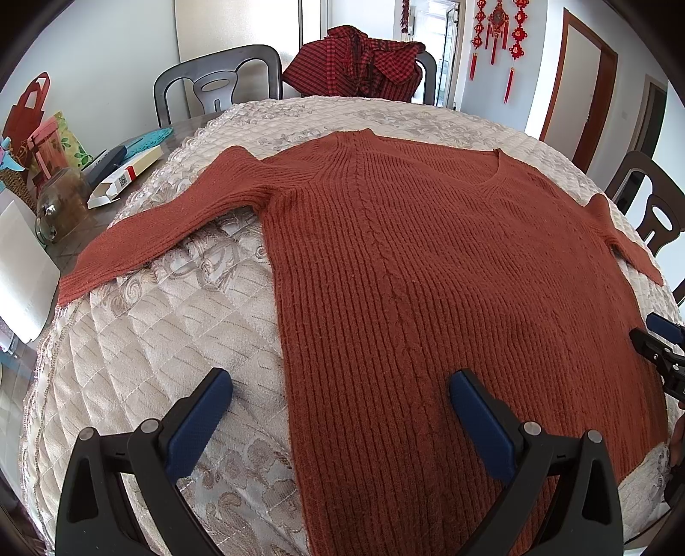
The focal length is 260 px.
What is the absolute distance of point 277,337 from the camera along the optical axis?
0.412ft

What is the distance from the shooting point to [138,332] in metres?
0.123

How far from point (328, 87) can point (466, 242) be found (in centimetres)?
74.6

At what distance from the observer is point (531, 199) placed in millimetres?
206

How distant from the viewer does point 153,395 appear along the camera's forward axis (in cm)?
10.2

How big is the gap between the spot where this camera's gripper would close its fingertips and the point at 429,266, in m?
0.073

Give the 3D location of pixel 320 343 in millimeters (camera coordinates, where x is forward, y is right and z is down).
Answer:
(114, -8, 22)

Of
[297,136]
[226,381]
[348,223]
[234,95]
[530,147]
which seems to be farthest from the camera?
[234,95]

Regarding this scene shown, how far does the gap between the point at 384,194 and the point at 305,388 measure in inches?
5.84

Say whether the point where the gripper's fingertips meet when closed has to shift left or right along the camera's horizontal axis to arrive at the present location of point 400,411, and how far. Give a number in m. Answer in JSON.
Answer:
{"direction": "right", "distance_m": 0.025}

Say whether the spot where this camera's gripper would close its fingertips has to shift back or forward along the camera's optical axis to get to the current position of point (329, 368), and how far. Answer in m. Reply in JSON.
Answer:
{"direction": "back", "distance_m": 0.024}

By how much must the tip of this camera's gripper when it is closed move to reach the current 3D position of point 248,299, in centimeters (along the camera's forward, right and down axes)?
(0.9, -4.9, -3.2)

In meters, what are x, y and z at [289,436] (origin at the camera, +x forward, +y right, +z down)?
(0.090, -0.019, 0.055)

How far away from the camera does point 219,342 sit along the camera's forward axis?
0.123 metres

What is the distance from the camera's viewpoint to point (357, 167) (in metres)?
0.214

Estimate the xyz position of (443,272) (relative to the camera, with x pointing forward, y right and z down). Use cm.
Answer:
(13.7, 5.8, -1.2)

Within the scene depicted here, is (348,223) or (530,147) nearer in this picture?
(348,223)

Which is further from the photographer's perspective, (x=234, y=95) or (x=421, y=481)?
(x=234, y=95)

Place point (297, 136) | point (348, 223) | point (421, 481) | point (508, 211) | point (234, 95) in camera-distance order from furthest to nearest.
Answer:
1. point (234, 95)
2. point (297, 136)
3. point (508, 211)
4. point (348, 223)
5. point (421, 481)

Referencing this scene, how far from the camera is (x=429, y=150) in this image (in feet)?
0.862

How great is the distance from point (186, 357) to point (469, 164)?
12.49 inches

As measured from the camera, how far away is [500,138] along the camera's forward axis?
1.208ft

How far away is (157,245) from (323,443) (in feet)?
0.549

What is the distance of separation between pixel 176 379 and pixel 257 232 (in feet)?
0.358

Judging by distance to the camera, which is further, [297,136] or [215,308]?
[297,136]

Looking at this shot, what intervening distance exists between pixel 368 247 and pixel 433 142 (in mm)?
261

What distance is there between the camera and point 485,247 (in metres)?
0.154
